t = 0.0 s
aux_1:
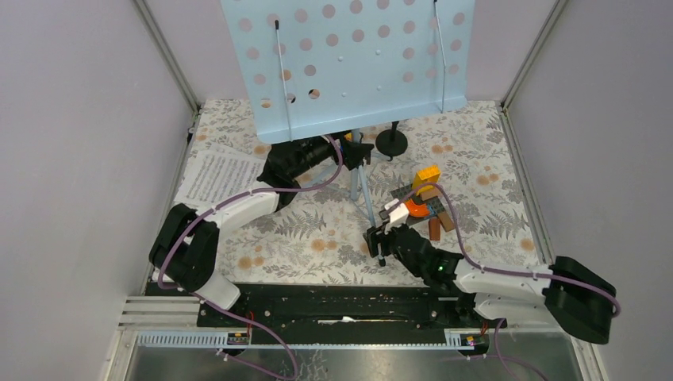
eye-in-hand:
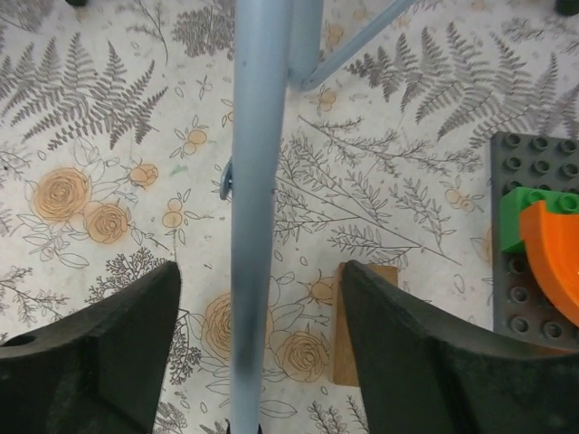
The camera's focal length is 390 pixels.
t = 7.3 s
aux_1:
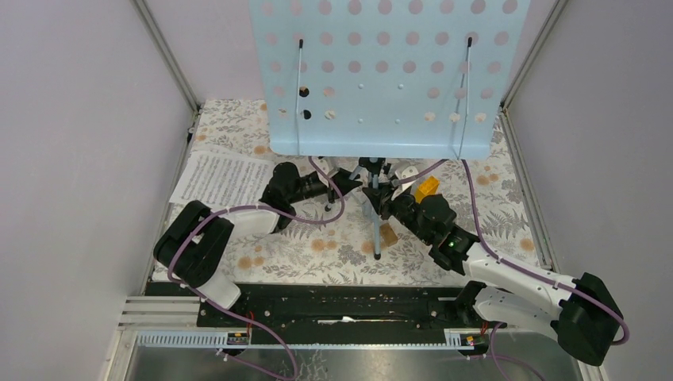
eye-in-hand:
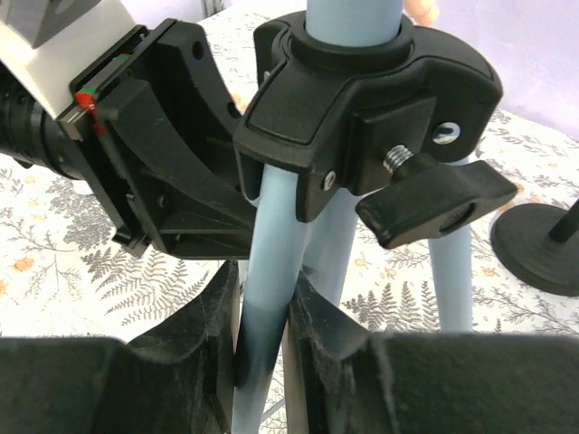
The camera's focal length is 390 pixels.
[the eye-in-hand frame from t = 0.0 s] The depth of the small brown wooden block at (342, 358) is 18.7 centimeters.
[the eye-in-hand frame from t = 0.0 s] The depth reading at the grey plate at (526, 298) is 21.4 centimeters.
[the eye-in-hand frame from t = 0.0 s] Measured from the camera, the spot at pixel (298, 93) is 27.5 centimeters away.
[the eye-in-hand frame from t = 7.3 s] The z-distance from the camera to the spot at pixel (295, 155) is 9.2 centimeters.
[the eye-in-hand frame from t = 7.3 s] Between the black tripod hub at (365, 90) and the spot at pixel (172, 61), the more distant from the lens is the spot at pixel (172, 61).
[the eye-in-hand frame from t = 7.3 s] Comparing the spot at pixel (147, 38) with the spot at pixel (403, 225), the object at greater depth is the spot at pixel (147, 38).
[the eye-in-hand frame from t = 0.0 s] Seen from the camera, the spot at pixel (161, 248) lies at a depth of 23.7 centimeters.
